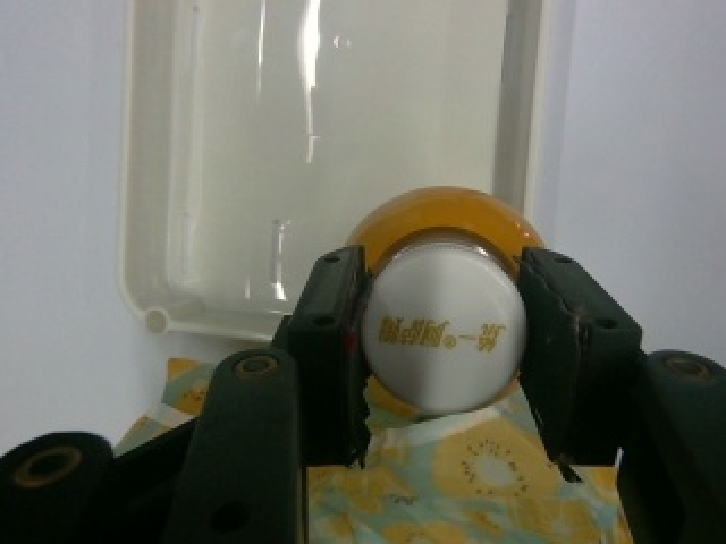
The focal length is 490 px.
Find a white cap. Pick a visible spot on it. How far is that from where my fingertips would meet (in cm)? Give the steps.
Where the fingertips would meet: at (440, 281), depth ≈ 11.2 cm
White cap: at (445, 320), depth ≈ 9.2 cm
Forward = object depth - fingertip depth = 9.2 - 11.2 = -2.0 cm
Right of the fingertips ≈ -0.1 cm
Down from the fingertips ≈ 0.7 cm
Total distance = √(forward² + right² + down²) = √((-2.0)² + (-0.1)² + 0.7²) = 2.1 cm
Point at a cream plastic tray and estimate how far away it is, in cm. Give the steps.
Location: (314, 107)
Edges: (125, 171), (525, 171)
Apparent span = 525 - 125 = 400 px
Real span ≈ 20.8 cm
Distance from the camera = focal length · real span / apparent span = 490 · 20.8 / 400 = 25.5 cm
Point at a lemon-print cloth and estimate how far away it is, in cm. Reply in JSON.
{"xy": [459, 481], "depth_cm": 19.5}
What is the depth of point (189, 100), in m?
0.278
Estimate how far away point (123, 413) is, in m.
0.303
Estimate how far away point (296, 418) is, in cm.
6.3
